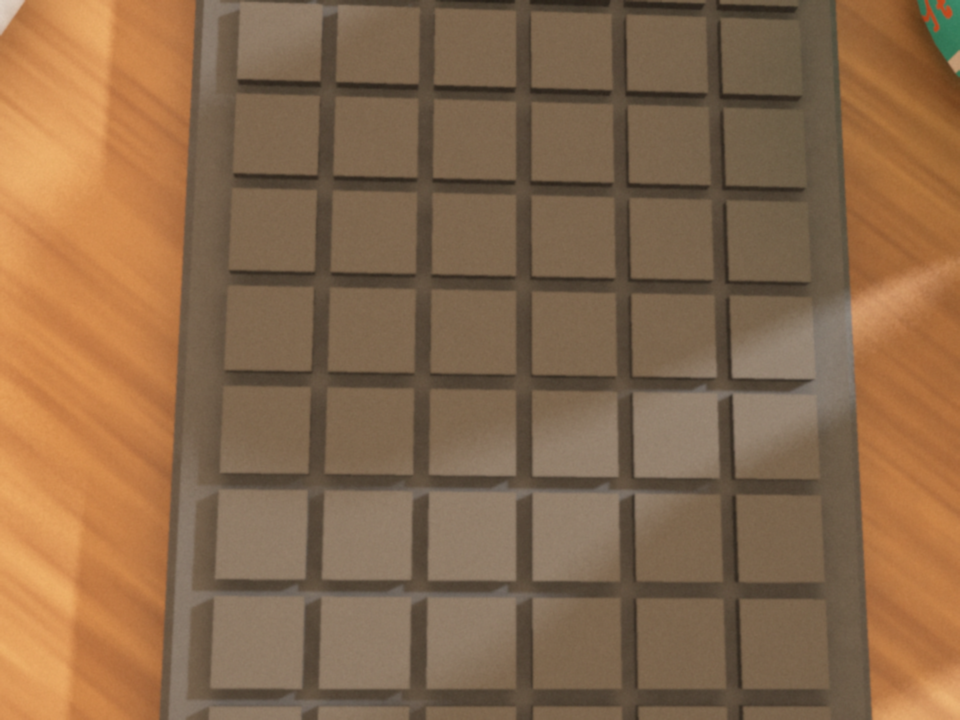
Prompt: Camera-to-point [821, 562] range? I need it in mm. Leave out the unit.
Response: 232

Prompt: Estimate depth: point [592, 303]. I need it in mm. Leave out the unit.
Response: 238

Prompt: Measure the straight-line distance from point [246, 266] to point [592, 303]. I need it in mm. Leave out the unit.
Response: 66

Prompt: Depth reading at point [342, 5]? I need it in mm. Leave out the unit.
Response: 246

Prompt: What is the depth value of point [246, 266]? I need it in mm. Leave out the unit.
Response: 235

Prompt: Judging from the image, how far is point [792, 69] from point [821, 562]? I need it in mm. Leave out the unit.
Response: 97

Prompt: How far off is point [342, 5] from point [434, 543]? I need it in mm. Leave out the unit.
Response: 106

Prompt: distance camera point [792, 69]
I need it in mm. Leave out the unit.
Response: 250

